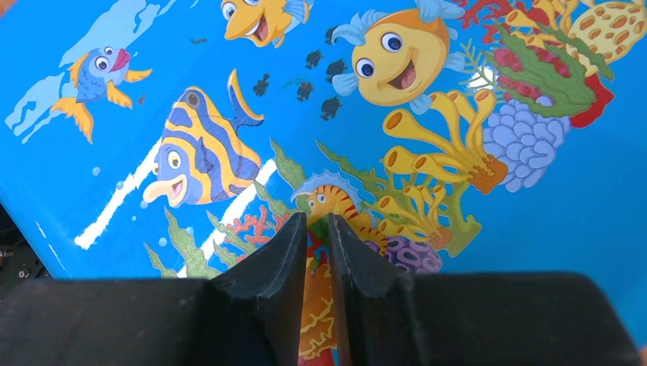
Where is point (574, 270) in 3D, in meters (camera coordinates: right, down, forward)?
(0.106, 0.037, 0.136)

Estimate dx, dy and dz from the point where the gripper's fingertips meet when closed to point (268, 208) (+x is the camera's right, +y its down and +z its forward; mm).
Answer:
(-20, -4, 13)

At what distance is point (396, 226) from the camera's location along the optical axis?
5.96 inches

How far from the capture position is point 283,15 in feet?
0.569

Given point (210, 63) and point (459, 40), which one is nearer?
point (459, 40)

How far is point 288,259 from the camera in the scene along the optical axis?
0.302 ft

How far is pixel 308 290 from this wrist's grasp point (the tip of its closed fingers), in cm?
3.4

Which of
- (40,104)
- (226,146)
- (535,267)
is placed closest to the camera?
(535,267)

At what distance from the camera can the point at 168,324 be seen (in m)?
0.031

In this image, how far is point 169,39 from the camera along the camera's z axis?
7.17 inches

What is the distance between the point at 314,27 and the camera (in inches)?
6.68

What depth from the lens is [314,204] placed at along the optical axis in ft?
0.520

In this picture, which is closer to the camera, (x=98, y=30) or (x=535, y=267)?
(x=535, y=267)

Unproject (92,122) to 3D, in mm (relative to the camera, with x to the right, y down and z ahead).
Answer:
(-128, -33, 183)

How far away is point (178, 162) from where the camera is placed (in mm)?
172

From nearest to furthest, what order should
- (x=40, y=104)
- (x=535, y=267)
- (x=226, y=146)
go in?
(x=535, y=267), (x=226, y=146), (x=40, y=104)

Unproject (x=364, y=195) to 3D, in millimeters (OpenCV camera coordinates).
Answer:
(21, 7, 155)

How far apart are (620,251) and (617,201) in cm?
2.0

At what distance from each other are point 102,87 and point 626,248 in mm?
267

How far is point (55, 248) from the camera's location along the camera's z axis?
181mm

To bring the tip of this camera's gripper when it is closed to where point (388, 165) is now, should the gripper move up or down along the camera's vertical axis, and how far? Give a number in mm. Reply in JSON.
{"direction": "up", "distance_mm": 26}

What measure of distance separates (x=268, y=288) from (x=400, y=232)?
95 millimetres

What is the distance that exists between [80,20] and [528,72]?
24.7cm

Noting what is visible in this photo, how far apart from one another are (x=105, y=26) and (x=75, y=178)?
0.091 meters

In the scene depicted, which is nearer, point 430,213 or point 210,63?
point 430,213

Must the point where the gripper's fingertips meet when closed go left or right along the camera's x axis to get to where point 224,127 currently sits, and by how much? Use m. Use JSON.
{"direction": "left", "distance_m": 0.044}

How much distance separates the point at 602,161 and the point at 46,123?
28.4 centimetres
